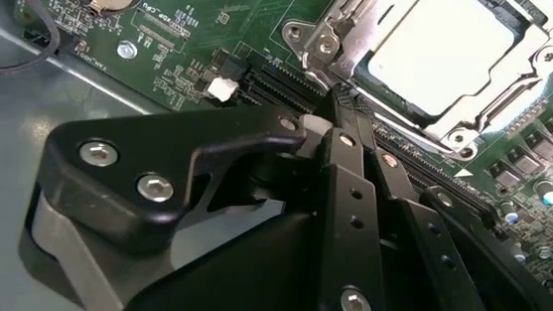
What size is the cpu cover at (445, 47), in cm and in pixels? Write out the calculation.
True size ≈ 4.4 cm
Edges: (406, 99), (481, 3)
Apparent size = √((481 - 406)² + (99 - 3)²) = 122 px
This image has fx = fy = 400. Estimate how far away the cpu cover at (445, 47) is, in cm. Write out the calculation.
Distance = focal length × true size / apparent size = 400 × 4.4 / 122 = 14.4 cm
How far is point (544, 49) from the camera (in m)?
0.14
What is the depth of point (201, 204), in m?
0.09
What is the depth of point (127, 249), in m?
0.07
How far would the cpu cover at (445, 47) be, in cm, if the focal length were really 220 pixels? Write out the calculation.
Distance = focal length × true size / apparent size = 220 × 4.4 / 122 = 7.9 cm
